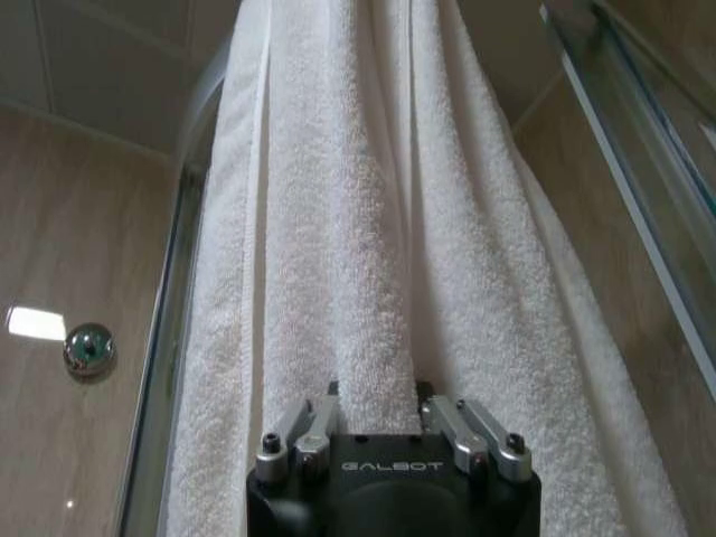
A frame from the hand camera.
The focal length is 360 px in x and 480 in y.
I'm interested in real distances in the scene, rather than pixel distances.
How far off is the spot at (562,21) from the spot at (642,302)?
51.3 cm.
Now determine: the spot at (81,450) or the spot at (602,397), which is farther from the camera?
The spot at (81,450).
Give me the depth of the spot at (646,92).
42.7 cm.
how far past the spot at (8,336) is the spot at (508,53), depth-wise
21.7 cm.
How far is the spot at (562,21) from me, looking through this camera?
50.4 cm.
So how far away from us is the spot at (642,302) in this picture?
76.5 cm.
